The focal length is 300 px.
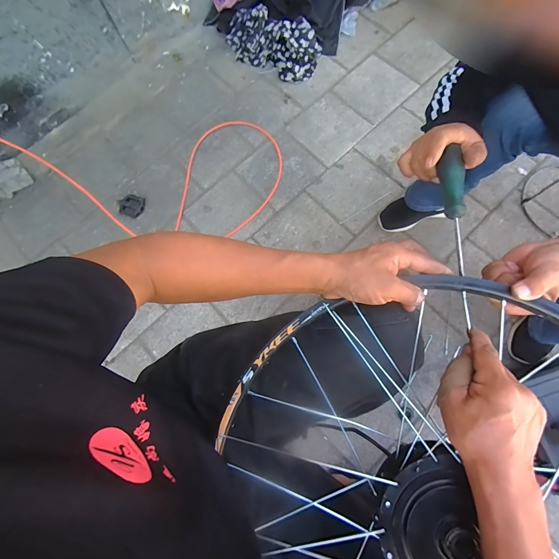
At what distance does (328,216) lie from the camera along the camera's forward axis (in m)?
0.978

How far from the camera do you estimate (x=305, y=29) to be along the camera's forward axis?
1150mm

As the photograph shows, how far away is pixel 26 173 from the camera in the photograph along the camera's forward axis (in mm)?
1118

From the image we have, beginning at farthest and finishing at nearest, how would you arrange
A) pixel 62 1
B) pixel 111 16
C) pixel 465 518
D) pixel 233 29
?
1. pixel 233 29
2. pixel 111 16
3. pixel 62 1
4. pixel 465 518

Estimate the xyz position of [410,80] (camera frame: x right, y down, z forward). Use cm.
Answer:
(51.1, -77.7, 115.2)

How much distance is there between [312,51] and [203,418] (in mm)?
1341

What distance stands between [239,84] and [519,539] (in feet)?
4.601

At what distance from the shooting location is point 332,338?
0.384m

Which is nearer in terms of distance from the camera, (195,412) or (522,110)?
(195,412)

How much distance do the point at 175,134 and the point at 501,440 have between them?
127.1cm

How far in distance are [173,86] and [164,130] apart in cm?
21.6

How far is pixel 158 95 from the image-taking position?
1.180 meters

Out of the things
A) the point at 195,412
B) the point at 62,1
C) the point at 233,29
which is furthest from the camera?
the point at 233,29

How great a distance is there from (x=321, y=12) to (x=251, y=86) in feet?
1.318

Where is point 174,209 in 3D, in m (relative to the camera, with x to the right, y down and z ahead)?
(-0.356, -0.237, 1.003)

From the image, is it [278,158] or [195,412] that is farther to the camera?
[278,158]

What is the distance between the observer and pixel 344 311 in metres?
0.382

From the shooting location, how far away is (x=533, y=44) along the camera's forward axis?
0.425m

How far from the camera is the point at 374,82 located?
3.688 feet

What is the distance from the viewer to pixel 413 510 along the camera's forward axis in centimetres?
31.5

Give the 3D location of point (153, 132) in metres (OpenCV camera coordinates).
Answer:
(-0.479, -0.563, 1.127)

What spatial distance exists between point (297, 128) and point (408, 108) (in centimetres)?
43.4
